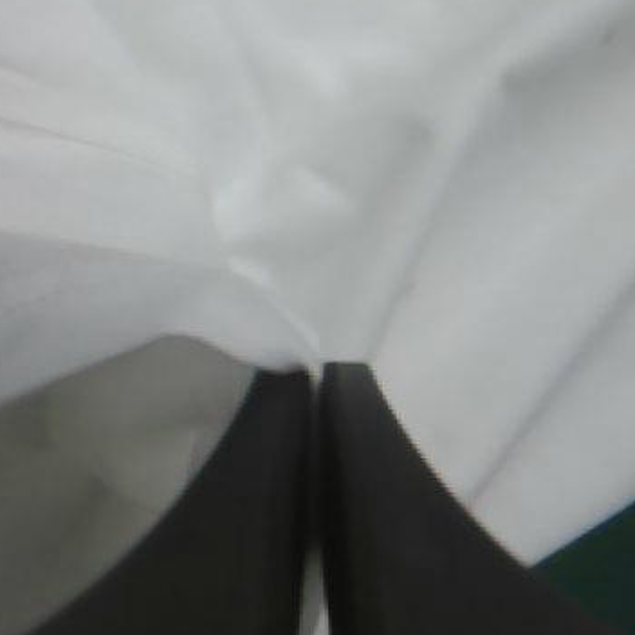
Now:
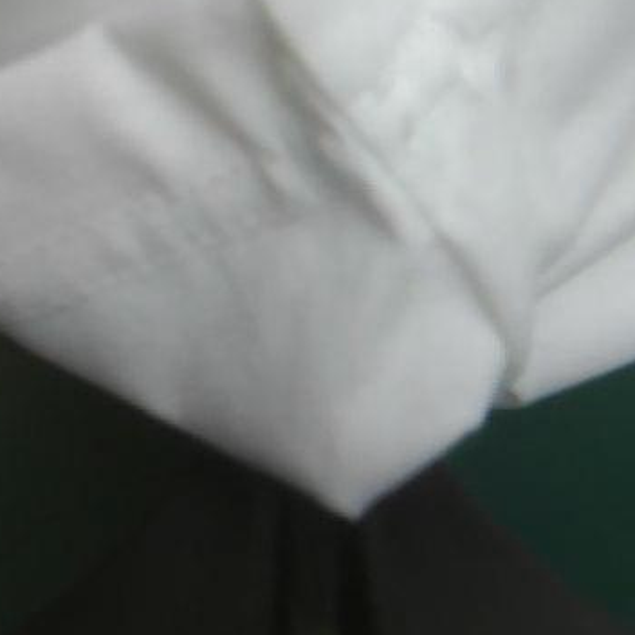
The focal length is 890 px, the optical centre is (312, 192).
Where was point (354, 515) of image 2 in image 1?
on the gripper
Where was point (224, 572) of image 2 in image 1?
on the gripper
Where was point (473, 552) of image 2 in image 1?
on the gripper
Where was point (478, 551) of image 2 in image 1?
on the gripper
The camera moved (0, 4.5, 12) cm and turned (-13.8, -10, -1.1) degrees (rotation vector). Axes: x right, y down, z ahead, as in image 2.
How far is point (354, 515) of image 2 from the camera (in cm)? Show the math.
In image 1: it moves with the camera, so can't triangulate
Depth ≈ 8.6 cm
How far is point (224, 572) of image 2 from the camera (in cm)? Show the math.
In image 1: it moves with the camera, so can't triangulate
Depth ≈ 7.1 cm
